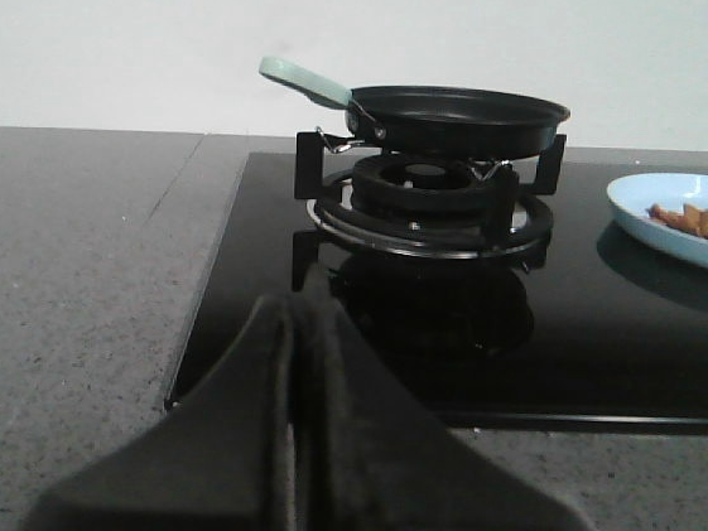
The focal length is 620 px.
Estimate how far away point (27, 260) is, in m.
0.390
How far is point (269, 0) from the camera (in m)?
0.682
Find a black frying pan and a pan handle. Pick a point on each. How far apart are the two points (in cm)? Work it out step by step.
Black frying pan: pixel (398, 120), depth ≈ 39.0 cm
Pan handle: pixel (322, 90), depth ≈ 38.5 cm
Offset in the image plane ≈ 5.1 cm
Depth offset = 39.0 - 38.5 = 0.5 cm
Total distance = √(offset in the image plane² + depth offset²) = √(5.1² + 0.5²) = 5.1 cm
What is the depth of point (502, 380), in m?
0.276
